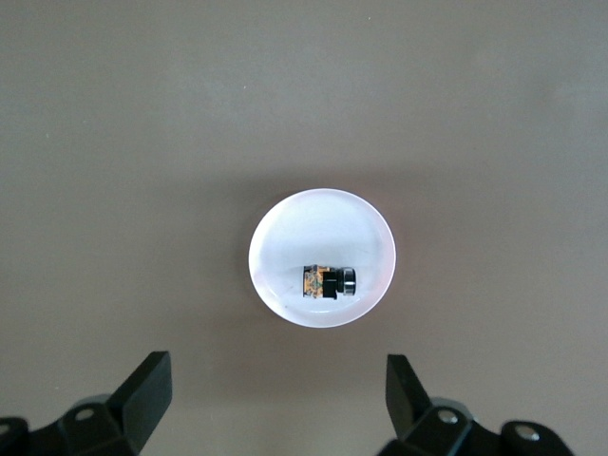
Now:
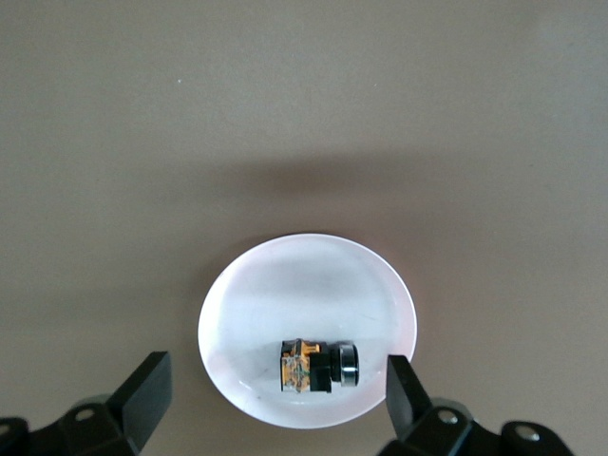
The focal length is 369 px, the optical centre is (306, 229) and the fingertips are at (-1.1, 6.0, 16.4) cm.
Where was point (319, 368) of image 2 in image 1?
[329, 281]
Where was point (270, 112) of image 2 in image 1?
[302, 108]
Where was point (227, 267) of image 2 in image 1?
[269, 211]
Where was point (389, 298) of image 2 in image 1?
[379, 239]
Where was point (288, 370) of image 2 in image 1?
[308, 282]
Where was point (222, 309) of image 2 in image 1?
[264, 241]
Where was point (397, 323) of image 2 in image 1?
[383, 255]
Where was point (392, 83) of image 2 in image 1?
[382, 92]
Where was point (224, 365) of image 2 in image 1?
[264, 281]
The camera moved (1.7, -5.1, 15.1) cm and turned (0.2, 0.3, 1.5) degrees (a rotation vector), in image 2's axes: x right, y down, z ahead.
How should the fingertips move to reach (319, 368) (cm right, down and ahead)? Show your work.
In image 1: (329, 281)
Lens distortion: small
Without the rotation = (329, 281) rotated by (-0.2, -0.3, -1.5) degrees = (328, 282)
Shift in y = 282 − 368 = -86 px
Pixels from centre = 282 − 229 = 53 px
Depth = (focal length × move down − pixels from centre × move ahead) / shift = (369 × (-5.1) − 53 × 15.1) / (-86) = (-1881.9 − 800.3) / (-86) = -2682.2 / (-86) = 31.2 cm
Right of the camera = (x − centre x) × depth / focal length = (319 − 306) × 31.2 / 369 = 1.1 cm
Down from the camera = (y − centre y) × depth / focal length = (368 − 229) × 31.2 / 369 = 11.8 cm
Offset = (right, down, depth) − fingertips = (1.1, 11.8, 31.2) − (-1.1, 6.0, 16.4) = (2.2, 5.8, 14.8) cm
If I closed now, would that point be between the fingertips? no
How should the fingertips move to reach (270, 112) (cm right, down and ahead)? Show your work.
In image 1: (302, 108)
Lens distortion: small
Without the rotation = (302, 108) rotated by (-0.2, -0.3, -1.5) degrees = (297, 110)
Shift in x = 297 − 270 = 27 px
Pixels from centre = 297 − 306 = -9 px
Depth = (focal length × move right − pixels from centre × move ahead) / shift = (369 × 1.7 − (-9) × 15.1) / 27 = (627.3 − (-135.9)) / 27 = 763.2 / 27 = 28.3 cm
Right of the camera = (x − centre x) × depth / focal length = (270 − 306) × 28.3 / 369 = -2.8 cm
Down from the camera = (y − centre y) × depth / focal length = (112 − 229) × 28.3 / 369 = -9.0 cm
Offset = (right, down, depth) − fingertips = (-2.8, -9.0, 28.3) − (-1.1, 6.0, 16.4) = (-1.7, -15.0, 11.9) cm
If I closed now, would that point be between the fingertips? no
